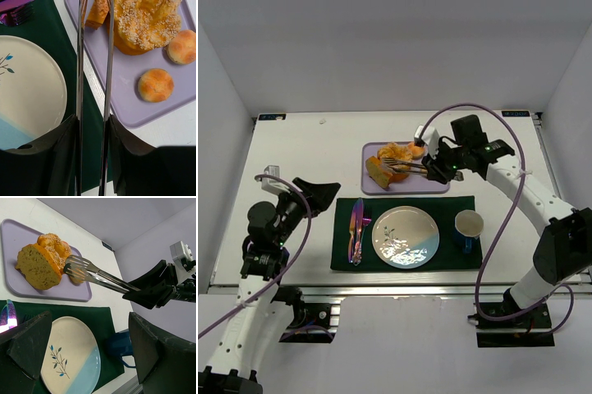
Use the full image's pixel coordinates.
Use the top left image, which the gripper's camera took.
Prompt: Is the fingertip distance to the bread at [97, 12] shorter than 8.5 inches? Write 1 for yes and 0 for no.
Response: 1

